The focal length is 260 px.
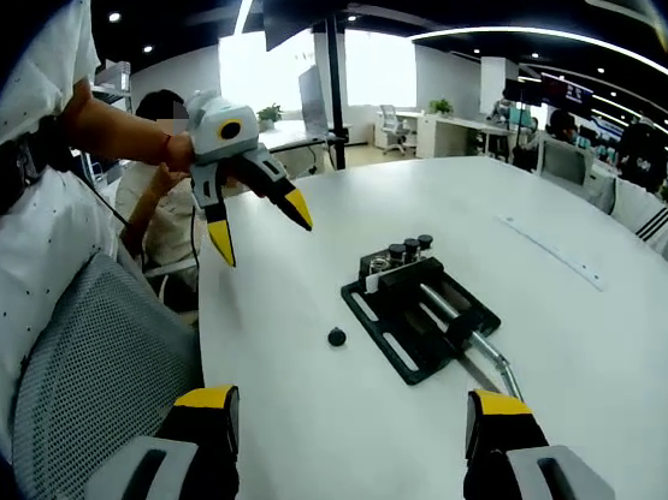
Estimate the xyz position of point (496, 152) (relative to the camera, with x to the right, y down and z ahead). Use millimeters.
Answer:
(2595, -1660, 3335)

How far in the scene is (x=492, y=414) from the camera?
6.2 cm

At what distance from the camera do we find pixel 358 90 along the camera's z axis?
413.7 cm

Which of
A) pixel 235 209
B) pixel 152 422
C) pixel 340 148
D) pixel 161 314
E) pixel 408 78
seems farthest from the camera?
pixel 408 78

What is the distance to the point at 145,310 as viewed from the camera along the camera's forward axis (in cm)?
22.6

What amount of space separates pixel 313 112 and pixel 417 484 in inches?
39.10

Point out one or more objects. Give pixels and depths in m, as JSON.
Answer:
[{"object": "stopper", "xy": [337, 337], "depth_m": 0.249}]

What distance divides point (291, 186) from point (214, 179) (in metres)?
0.090

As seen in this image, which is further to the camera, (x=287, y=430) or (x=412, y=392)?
(x=412, y=392)

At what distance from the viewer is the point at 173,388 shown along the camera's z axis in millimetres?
205

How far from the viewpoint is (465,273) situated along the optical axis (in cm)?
33.1

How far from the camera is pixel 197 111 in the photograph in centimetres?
22.4

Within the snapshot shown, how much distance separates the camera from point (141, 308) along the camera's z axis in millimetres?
222

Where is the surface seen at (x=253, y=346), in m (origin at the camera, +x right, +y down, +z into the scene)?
(-0.089, 0.104, 0.255)

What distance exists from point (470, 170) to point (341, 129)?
49.9cm

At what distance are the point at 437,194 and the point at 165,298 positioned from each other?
106.4 centimetres

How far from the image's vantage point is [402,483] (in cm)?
12.7

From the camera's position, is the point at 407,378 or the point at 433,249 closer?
the point at 407,378
